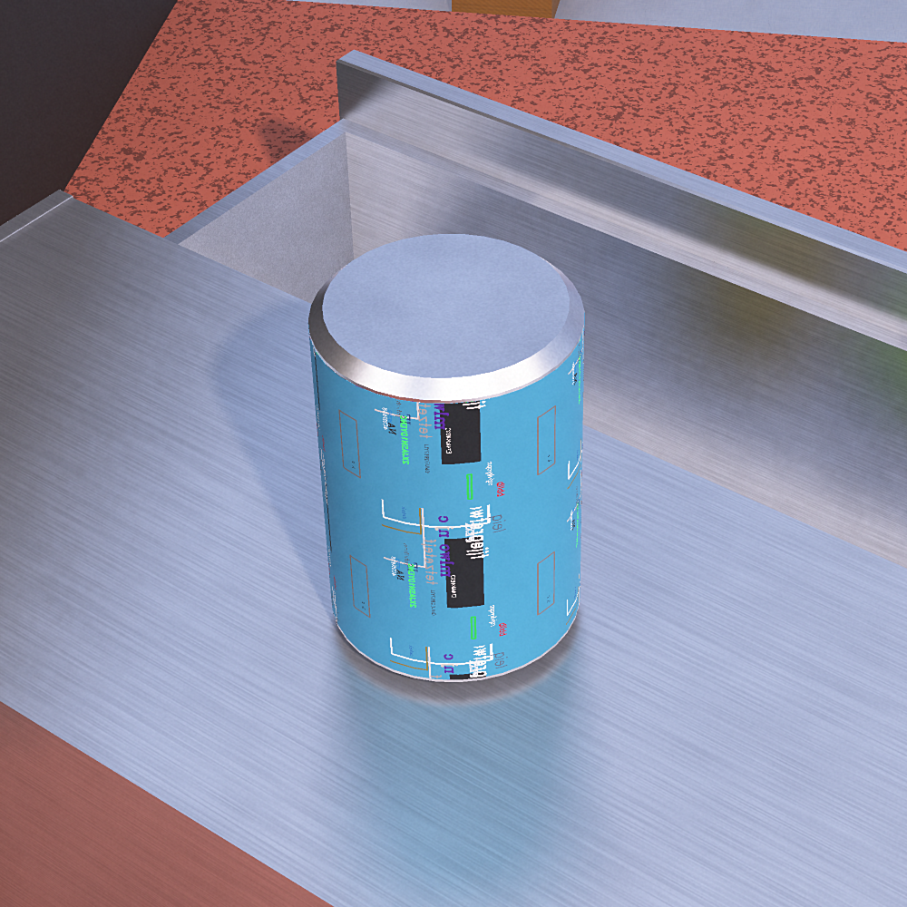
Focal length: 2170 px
**Question:** For this image, determine the depth of pixel <365, 243>.
Options: 286.8 centimeters | 495.0 centimeters | 166.2 centimeters | 96.3 centimeters
**Answer:** 96.3 centimeters

**Question:** For this image, determine the depth of the can @ <451, 453>.
Options: 26.8 centimeters | 56.5 centimeters
**Answer:** 56.5 centimeters

**Question:** For this image, determine the depth of pixel <67, 892>.
Options: 17.9 centimeters | 9.3 centimeters | 34.5 centimeters | 66.6 centimeters
**Answer:** 66.6 centimeters

**Question:** For this image, determine the depth of pixel <491, 673>.
Options: 61.9 centimeters | 37.1 centimeters
**Answer:** 61.9 centimeters

**Question:** For this image, determine the depth of pixel <509, 691>.
Options: 31.4 centimeters | 62.1 centimeters
**Answer:** 62.1 centimeters

